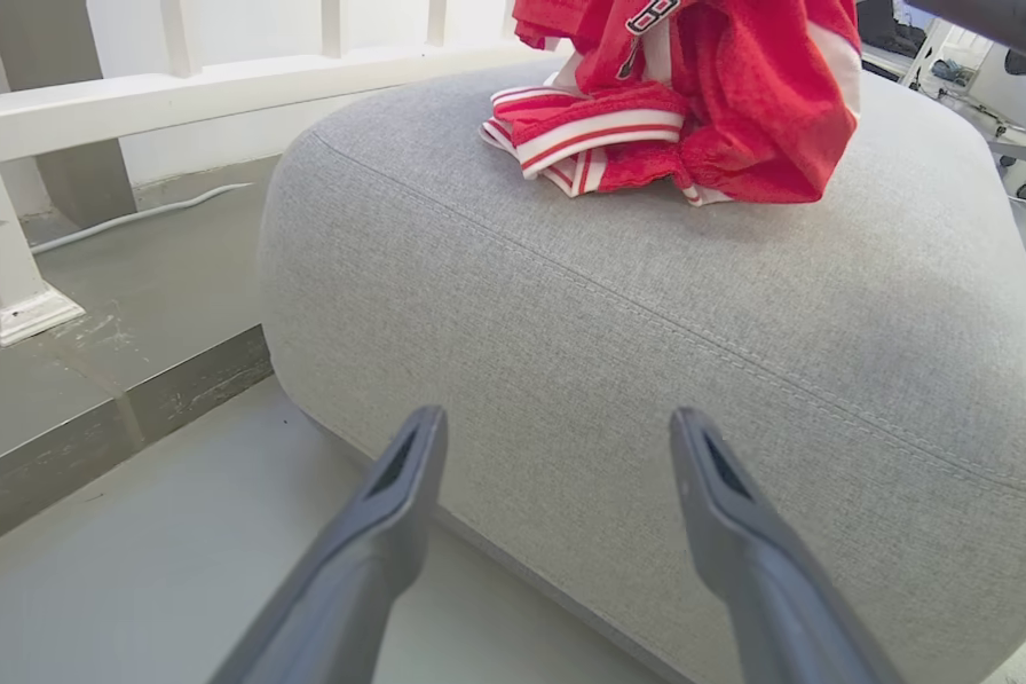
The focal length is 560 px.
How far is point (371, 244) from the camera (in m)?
0.336
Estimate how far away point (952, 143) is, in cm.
56.7
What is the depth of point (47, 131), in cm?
44.6
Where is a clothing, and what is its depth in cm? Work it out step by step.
Location: (724, 102)
Edge pixels: (491, 102), (859, 102)
Apparent size = 859 - 491 = 368 px
Physical size ≈ 19.9 cm
Depth = focal length · physical size / apparent size = 560 · 19.9 / 368 = 30.3 cm
